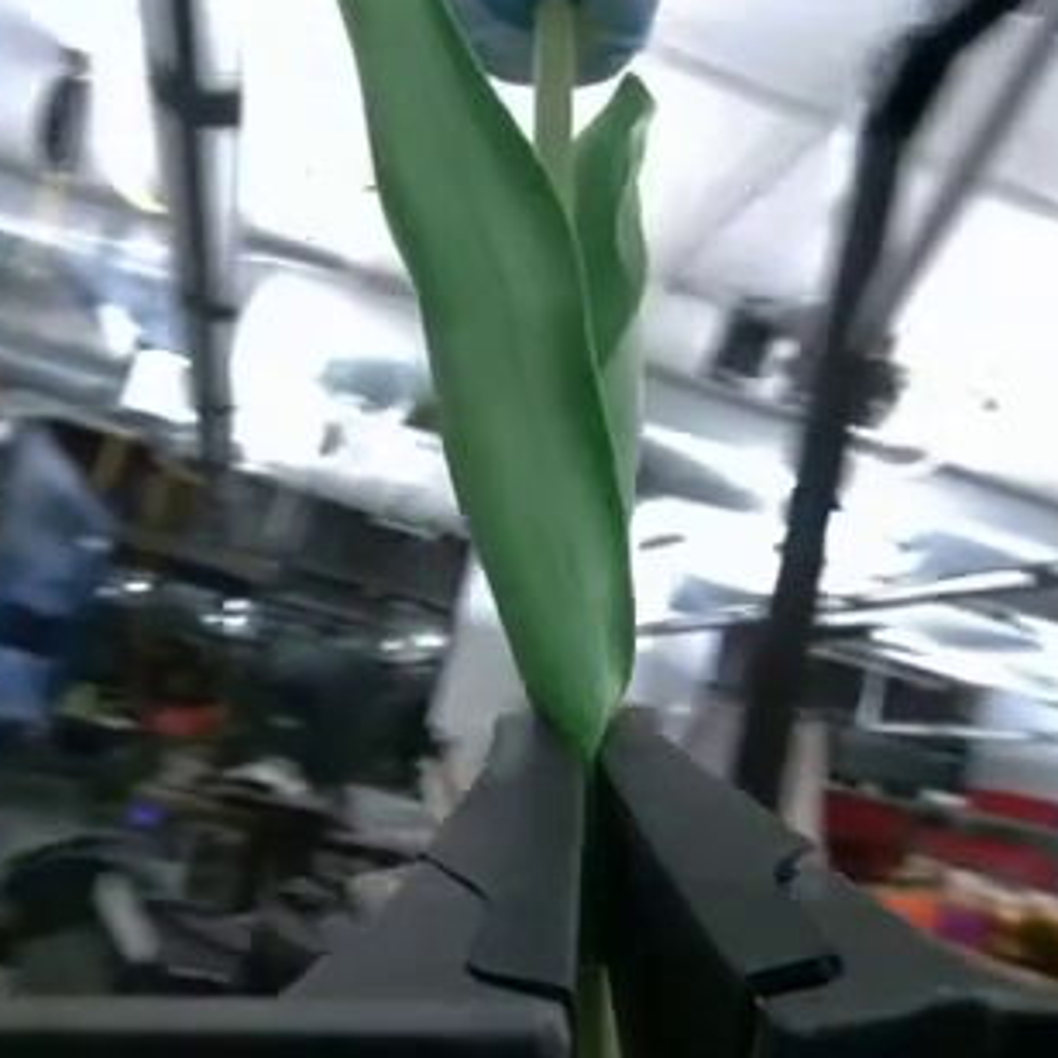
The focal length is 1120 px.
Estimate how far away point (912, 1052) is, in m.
0.043
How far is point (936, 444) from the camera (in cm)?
449.1
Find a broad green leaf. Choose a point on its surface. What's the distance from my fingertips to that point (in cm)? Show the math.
Where the fingertips would meet: pixel (582, 789), depth ≈ 11.0 cm
Broad green leaf: pixel (465, 194), depth ≈ 10.4 cm
Forward = object depth − fingertip depth = 10.4 − 11.0 = -0.6 cm
Right of the fingertips ≈ -1.1 cm
Down from the fingertips ≈ -5.6 cm
Distance = √(forward² + right² + down²) = √((-0.6)² + (-1.1)² + (-5.6)²) = 5.7 cm
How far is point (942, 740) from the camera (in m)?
5.563
